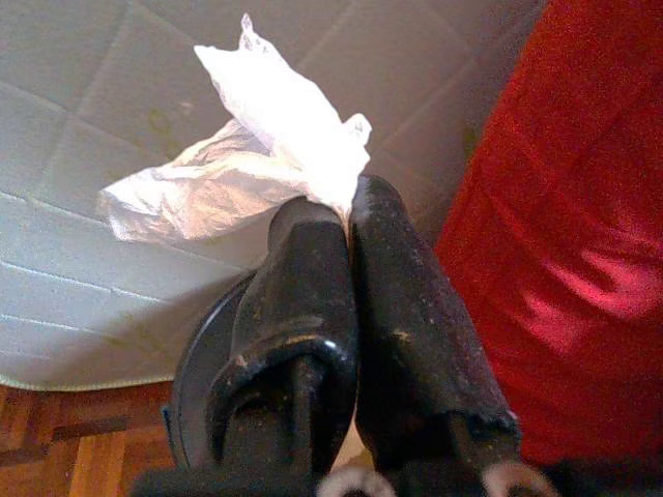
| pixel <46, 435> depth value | 67.9 centimeters. |
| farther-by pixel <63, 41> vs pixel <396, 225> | 18.3 centimeters. |
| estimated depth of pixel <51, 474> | 64.7 centimeters. |
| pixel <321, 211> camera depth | 7.8 centimeters. |
